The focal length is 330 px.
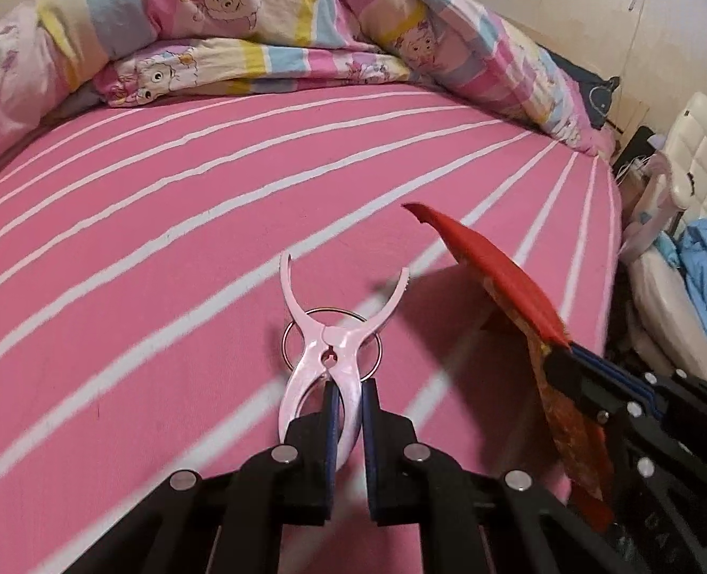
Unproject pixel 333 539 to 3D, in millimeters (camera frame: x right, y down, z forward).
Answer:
(-9, 118, 121)

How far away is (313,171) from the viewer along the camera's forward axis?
298mm

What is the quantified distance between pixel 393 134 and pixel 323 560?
1.466 ft

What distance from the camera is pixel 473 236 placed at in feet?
0.53

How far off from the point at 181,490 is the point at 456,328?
7.90 inches

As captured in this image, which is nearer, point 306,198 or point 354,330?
point 354,330

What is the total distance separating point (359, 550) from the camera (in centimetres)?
12.0

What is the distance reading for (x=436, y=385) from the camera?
189 millimetres

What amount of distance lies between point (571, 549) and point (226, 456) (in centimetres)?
14.6

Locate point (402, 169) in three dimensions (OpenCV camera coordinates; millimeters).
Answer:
(54, -132, 346)

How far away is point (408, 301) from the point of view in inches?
8.91

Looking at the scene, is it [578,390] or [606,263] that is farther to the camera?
[606,263]

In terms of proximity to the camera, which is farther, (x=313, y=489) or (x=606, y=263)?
(x=606, y=263)

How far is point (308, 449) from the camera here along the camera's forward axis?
0.08 meters

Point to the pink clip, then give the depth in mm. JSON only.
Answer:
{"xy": [323, 345], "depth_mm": 124}

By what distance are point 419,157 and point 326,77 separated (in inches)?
8.93

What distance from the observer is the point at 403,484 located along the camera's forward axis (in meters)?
0.07

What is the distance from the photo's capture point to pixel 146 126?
0.960 feet
